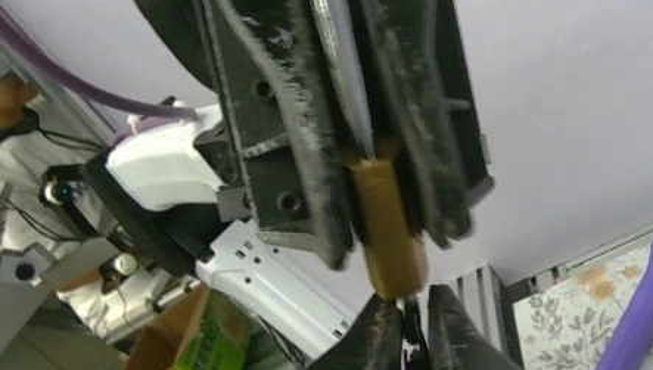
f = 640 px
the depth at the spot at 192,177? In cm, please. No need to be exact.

42 cm

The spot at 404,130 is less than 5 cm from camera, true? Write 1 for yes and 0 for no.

0

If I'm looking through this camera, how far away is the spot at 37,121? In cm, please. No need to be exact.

81 cm

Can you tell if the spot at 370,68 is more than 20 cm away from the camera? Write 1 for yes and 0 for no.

0

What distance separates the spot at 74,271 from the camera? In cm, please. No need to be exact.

92 cm

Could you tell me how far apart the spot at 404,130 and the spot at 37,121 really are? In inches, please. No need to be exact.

31 in

